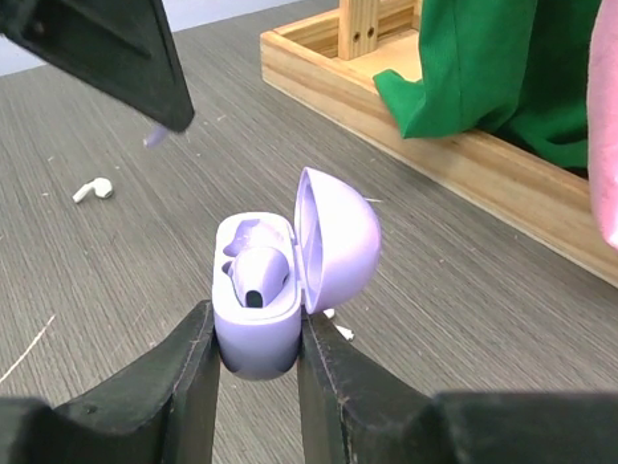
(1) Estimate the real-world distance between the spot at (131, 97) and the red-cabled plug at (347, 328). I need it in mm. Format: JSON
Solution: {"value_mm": null}
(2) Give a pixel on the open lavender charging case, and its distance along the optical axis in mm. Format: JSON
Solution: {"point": [255, 325], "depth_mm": 110}
